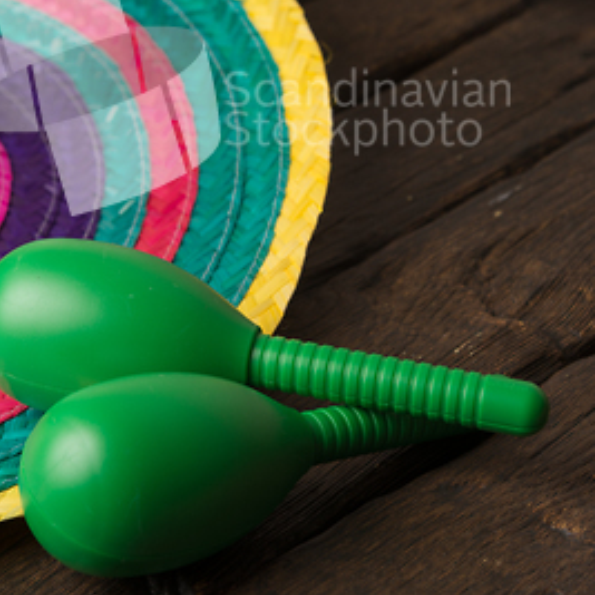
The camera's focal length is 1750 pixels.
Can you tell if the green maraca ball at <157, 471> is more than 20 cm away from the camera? Yes
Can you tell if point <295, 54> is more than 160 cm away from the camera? No
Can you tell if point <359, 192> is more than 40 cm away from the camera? Yes
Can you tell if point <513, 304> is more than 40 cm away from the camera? Yes
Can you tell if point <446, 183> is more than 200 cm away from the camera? No
